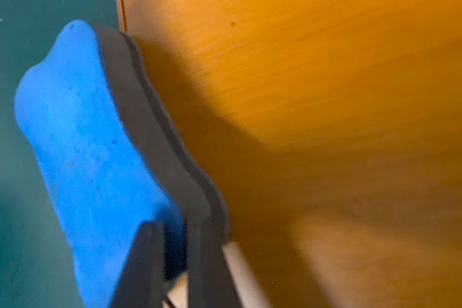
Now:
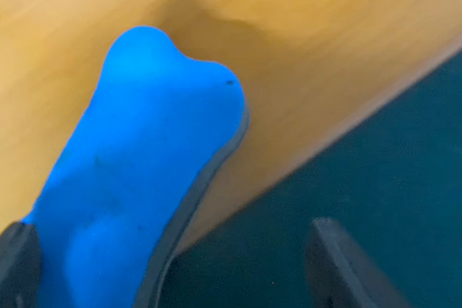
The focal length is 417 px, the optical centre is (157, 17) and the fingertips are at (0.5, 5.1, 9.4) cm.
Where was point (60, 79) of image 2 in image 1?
[330, 38]
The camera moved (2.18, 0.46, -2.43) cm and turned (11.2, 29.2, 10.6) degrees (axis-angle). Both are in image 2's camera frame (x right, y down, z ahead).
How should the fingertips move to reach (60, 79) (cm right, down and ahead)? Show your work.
Same point in image 1: (330, 38)
Lens distortion: small
Without the rotation = (330, 38) rotated by (-11.2, -29.2, -10.6) degrees = (118, 107)
Parallax in x = 118 - 60 = 58 px
Pixels from centre = 118 - 157 = -39 px
Depth = (focal length * move right - pixels from centre * move ahead) / parallax = (417 * 2.18 - (-39) * (-2.43)) / 58 = (909.06 - 94.77) / 58 = 814.29 / 58 = 14.0 cm
Right of the camera = (x - centre x) * depth / focal length = (60 - 157) * 14.0 / 417 = -3.3 cm
Down from the camera = (y - centre y) * depth / focal length = (79 - 17) * 14.0 / 417 = 2.1 cm
Offset = (right, down, depth) - fingertips = (-3.3, 2.1, 14.0) - (0.5, 5.1, 9.4) = (-3.8, -3.0, 4.6) cm
Between the fingers? no
